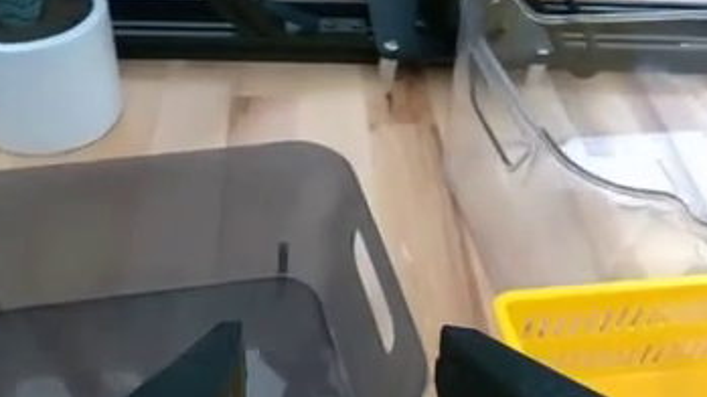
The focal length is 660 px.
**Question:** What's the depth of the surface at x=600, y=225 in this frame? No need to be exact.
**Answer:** Close to 0.39 metres.

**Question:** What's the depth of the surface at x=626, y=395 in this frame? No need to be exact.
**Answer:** Close to 0.31 metres.

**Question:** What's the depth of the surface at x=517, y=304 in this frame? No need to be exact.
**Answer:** Close to 0.28 metres.

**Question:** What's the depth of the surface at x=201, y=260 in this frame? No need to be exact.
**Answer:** Close to 0.33 metres.

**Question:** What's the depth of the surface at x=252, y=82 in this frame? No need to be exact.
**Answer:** Close to 0.46 metres.

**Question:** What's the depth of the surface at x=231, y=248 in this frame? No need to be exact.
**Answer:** Close to 0.33 metres.

